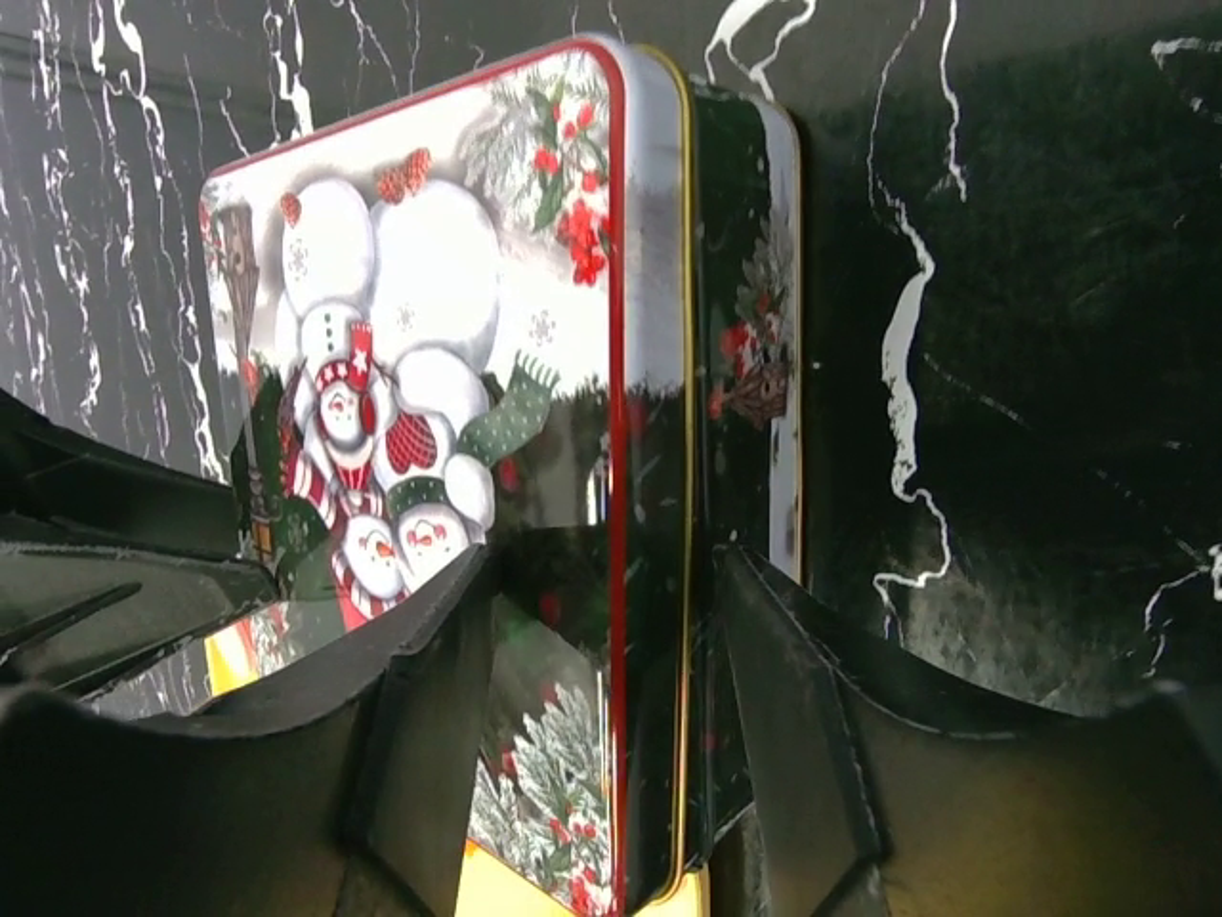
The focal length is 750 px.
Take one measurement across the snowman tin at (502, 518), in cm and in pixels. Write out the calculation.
Real size ≈ 17.0 cm
Opposite edges: (498, 66), (506, 867)
Apparent size = √((506 - 498)² + (867 - 66)²) = 801 px
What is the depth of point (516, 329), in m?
0.14
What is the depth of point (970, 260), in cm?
15.0
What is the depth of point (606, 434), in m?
0.13
